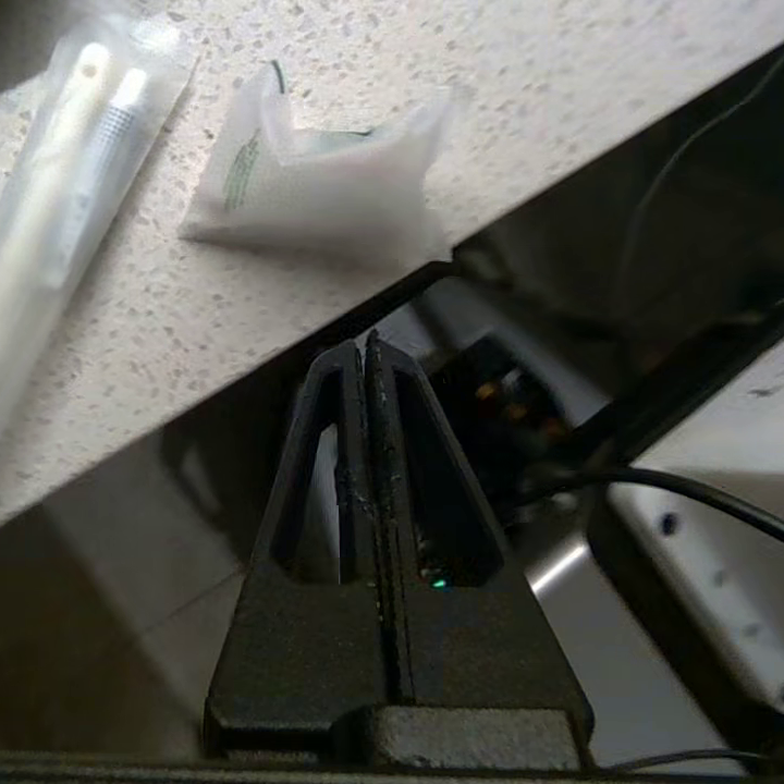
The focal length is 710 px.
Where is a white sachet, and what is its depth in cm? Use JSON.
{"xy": [320, 196], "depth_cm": 24.9}
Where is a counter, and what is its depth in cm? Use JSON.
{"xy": [218, 294], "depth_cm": 24.8}
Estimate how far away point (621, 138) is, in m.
0.28
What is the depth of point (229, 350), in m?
0.25
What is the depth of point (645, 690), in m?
0.30
